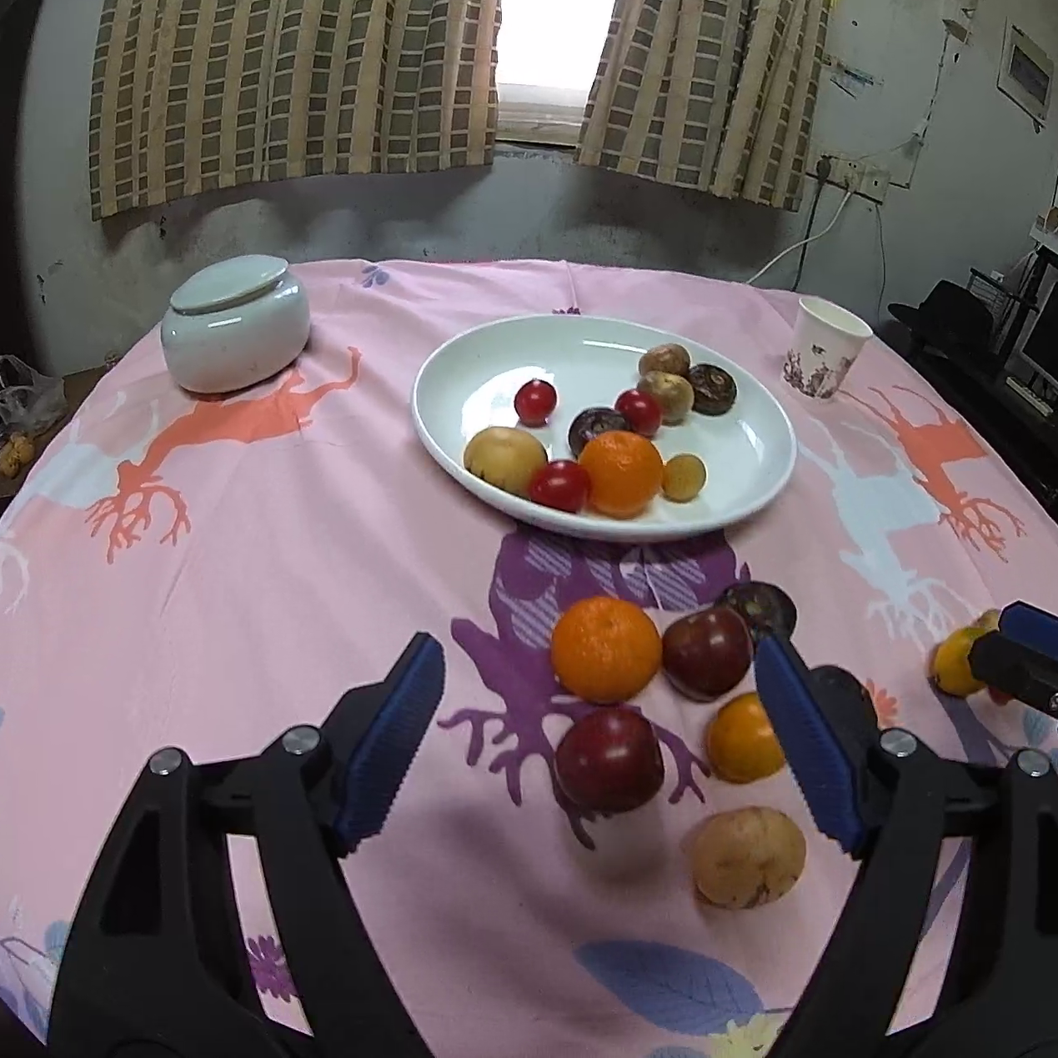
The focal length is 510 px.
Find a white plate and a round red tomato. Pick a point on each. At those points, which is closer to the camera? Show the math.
White plate: pixel (465, 386), depth ≈ 34.9 cm
Round red tomato: pixel (558, 483), depth ≈ 25.0 cm
Depths: 25.0 < 34.9
Answer: round red tomato
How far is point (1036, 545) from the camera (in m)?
0.318
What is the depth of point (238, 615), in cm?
19.7
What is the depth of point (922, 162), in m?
0.899
